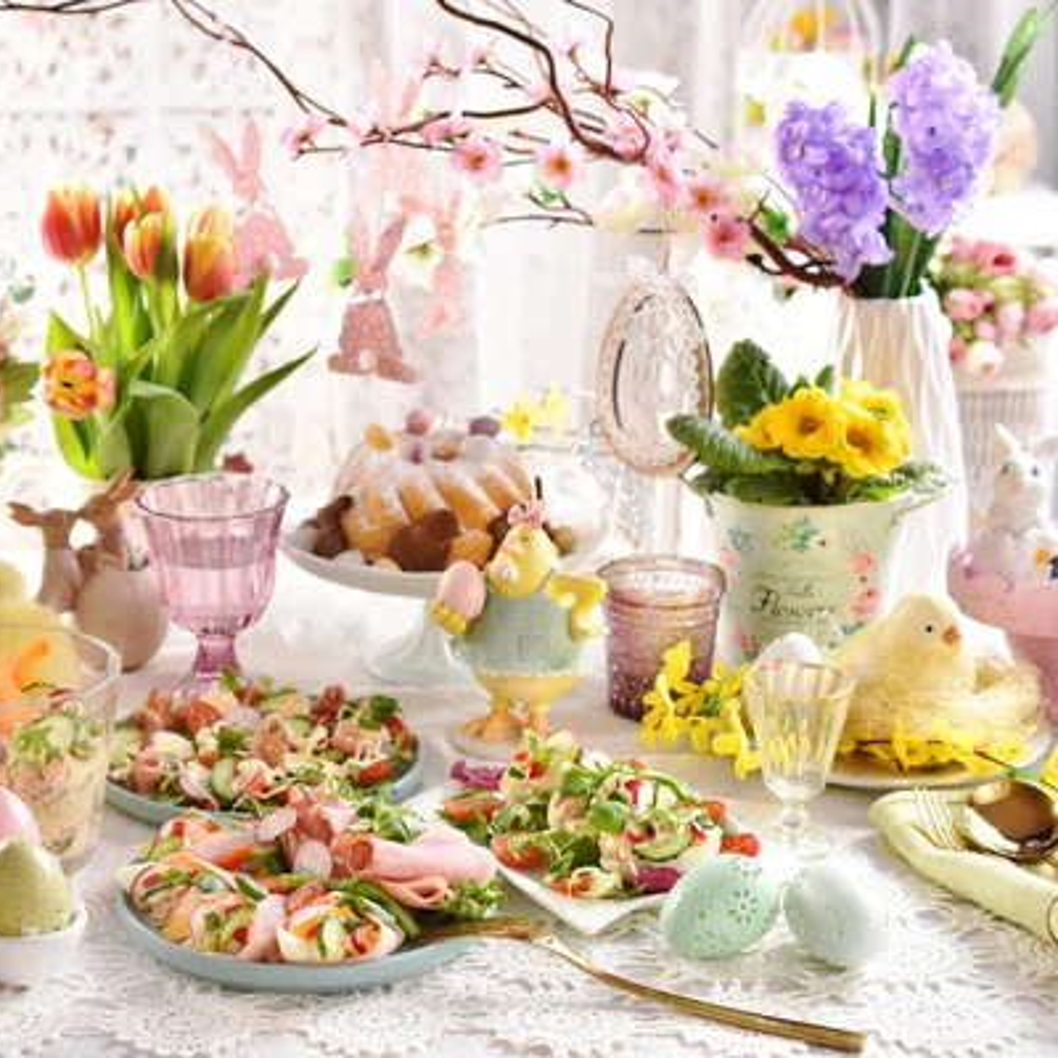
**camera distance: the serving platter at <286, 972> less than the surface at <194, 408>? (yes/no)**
Yes

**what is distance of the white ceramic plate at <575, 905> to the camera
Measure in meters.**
About 1.54 m

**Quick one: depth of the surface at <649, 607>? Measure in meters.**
About 1.79 m

